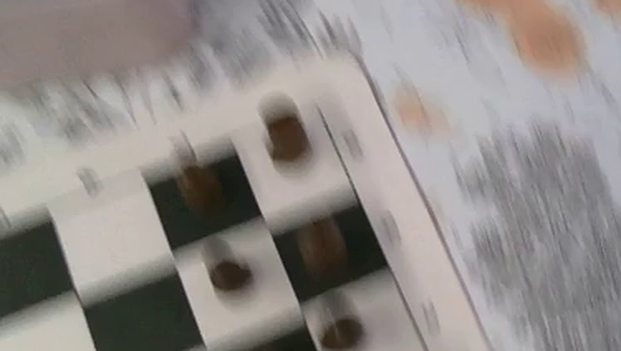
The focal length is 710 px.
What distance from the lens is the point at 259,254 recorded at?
10.77 inches

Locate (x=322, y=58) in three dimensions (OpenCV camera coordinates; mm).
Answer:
(6, -48, 301)

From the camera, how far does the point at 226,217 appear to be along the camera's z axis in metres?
0.28

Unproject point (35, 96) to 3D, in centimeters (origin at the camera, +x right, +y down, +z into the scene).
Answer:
(-11.0, -3.1, 30.2)

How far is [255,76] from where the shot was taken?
0.983 ft

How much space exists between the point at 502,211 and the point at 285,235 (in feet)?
0.28

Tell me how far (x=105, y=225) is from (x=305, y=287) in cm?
8.0

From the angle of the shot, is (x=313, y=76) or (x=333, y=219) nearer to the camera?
(x=333, y=219)

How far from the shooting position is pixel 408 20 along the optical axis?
0.31 m

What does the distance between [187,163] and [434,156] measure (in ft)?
0.32

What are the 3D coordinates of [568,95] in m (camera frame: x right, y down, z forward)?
(0.109, -0.034, 0.291)

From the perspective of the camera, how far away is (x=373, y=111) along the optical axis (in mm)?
291

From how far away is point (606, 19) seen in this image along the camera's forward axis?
0.30m

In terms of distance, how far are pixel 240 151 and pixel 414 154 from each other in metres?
0.07

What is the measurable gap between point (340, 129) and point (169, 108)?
0.227 feet

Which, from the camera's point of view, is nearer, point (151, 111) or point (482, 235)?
point (482, 235)

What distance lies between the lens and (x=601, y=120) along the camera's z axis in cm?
28.6

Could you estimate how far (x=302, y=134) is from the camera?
283 mm

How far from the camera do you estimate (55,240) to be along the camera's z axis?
28.0cm

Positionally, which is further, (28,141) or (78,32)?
(28,141)
